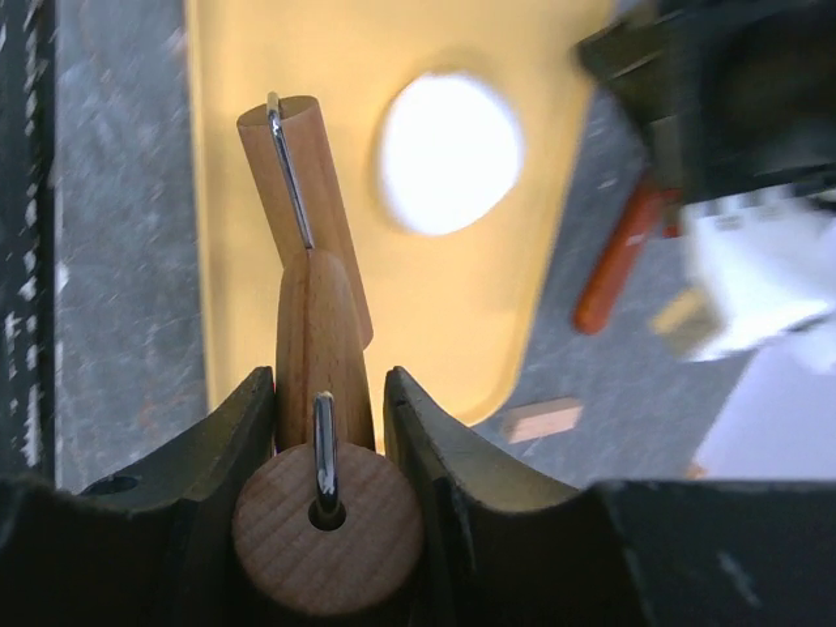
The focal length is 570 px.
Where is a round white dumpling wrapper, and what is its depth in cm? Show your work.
Position in the image: (451, 133)
Edges: (451, 73), (451, 231)
Size in the image = 231 - 73 = 158 px
Actual size ≈ 8.2 cm
Depth = focal length × actual size / size in the image = 570 × 8.2 / 158 = 29.6 cm
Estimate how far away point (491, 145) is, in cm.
30.5
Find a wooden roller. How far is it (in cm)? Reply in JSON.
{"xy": [302, 116], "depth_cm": 17.7}
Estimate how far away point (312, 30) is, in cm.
24.0
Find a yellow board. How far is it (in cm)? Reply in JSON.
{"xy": [336, 51], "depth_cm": 24.9}
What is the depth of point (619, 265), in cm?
37.5
